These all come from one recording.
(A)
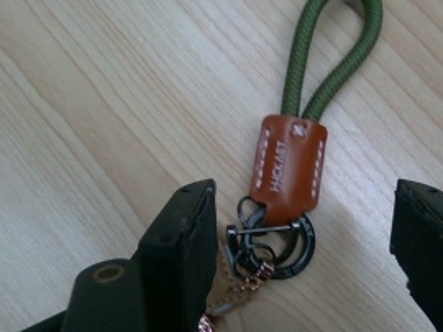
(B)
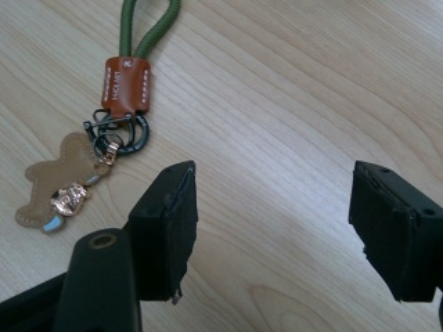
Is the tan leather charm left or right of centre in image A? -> right
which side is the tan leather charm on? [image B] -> left
